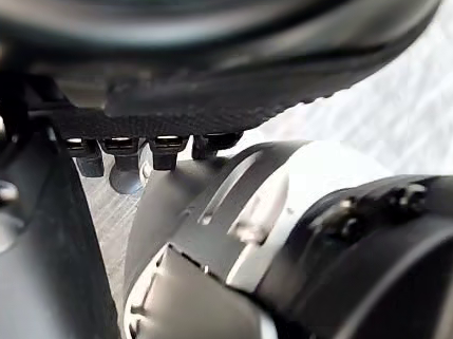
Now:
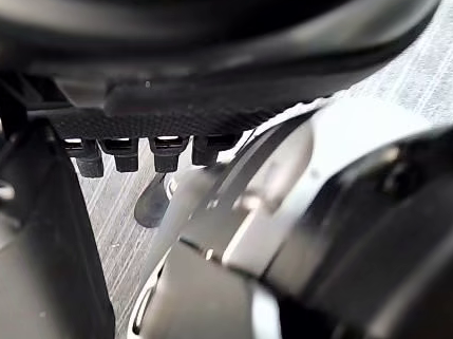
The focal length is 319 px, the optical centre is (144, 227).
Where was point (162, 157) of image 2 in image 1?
on the gripper
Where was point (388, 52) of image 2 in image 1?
on the gripper
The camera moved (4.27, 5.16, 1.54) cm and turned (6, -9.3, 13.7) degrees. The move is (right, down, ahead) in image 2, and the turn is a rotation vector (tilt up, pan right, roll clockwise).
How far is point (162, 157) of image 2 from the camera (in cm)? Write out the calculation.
Same point in image 1: it moves with the camera, so can't triangulate
Depth by eye ≈ 12.1 cm
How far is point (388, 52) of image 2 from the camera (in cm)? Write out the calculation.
Same point in image 1: it moves with the camera, so can't triangulate
Depth by eye ≈ 4.9 cm
